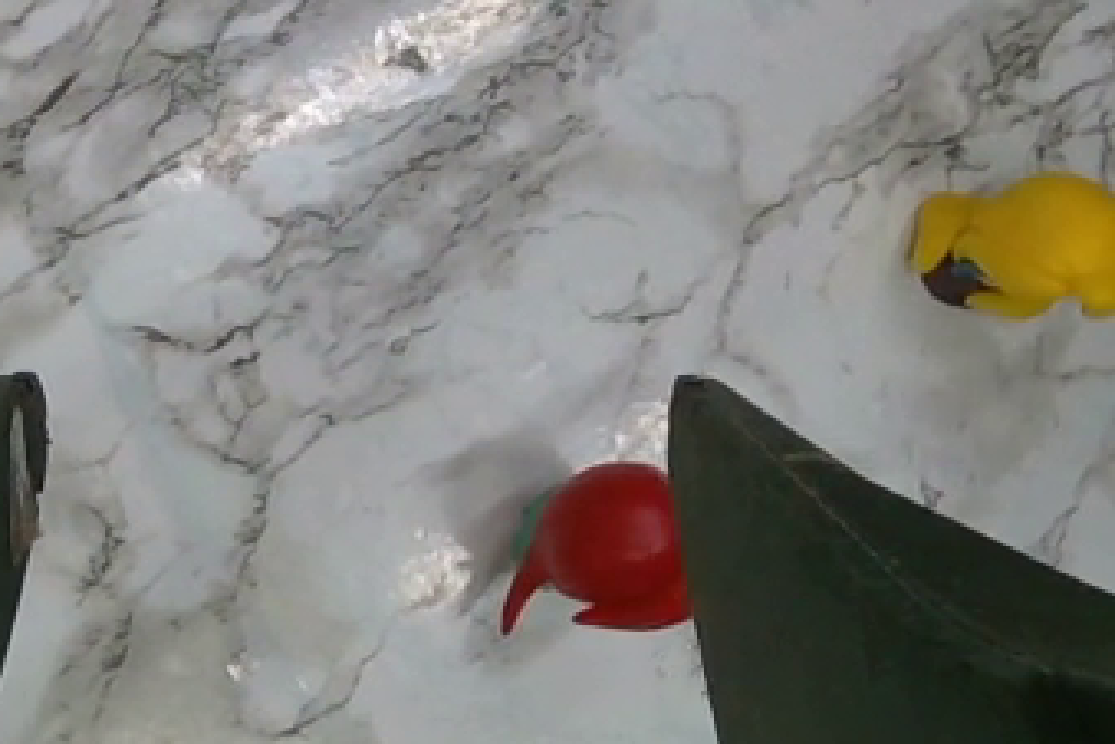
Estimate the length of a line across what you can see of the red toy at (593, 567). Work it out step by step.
Actual size ≈ 3.4 cm
Edges: (592, 469), (595, 627)
Size in the image = √((595 - 592)² + (627 - 469)²) = 158 px
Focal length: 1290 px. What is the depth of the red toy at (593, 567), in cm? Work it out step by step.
Distance = focal length × actual size / size in the image = 1290 × 3.4 / 158 = 27.8 cm
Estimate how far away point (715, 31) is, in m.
0.343
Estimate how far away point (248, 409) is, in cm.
30.0
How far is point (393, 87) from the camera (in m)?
0.317
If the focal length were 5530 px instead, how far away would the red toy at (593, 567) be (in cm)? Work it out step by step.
Distance = focal length × actual size / size in the image = 5530 × 3.4 / 158 = 119.0 cm
